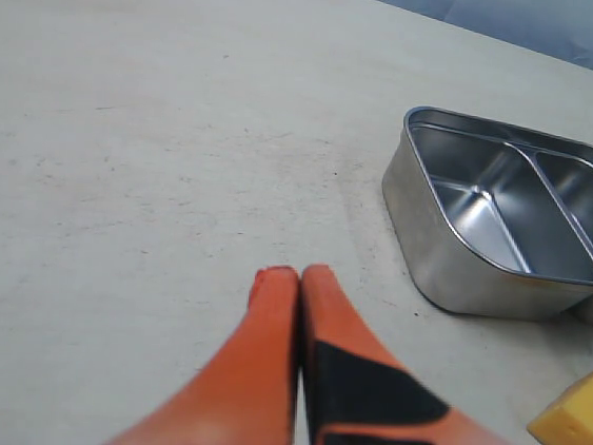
To bring the fingertips to the cheese, the gripper must move 15cm right, 14cm down and 11cm forward.
For the fingertips to be even with the lunch box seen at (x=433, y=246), the arm must advance 17cm.
In the left-right direction, the lunch box is displaced from the claw by 8cm right.
